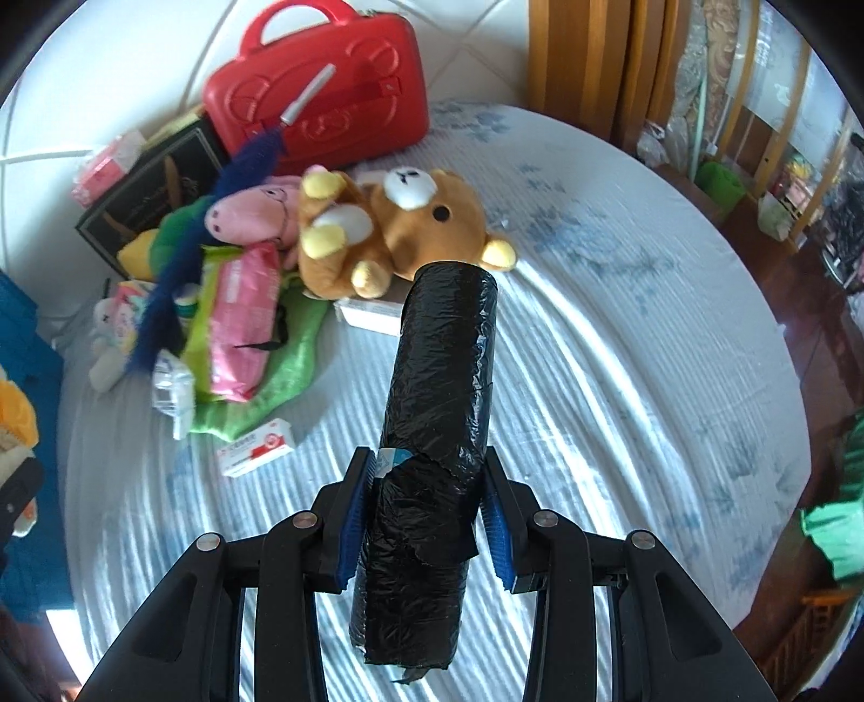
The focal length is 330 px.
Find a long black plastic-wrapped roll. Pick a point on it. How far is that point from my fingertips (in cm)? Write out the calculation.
Where the fingertips would meet: pixel (428, 460), depth ≈ 12.9 cm
Long black plastic-wrapped roll: pixel (418, 547), depth ≈ 8.6 cm
Forward = object depth - fingertip depth = 8.6 - 12.9 = -4.3 cm
Right of the fingertips ≈ -0.3 cm
Down from the fingertips ≈ 1.5 cm
Straight-line distance = √(forward² + right² + down²) = √((-4.3)² + (-0.3)² + 1.5²) = 4.6 cm
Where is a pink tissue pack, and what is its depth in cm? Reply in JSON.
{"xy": [247, 288], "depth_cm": 25.4}
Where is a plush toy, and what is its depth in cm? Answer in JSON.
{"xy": [427, 217], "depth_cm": 24.1}
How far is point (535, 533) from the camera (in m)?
0.072
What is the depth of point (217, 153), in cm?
33.8
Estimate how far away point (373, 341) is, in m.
0.298
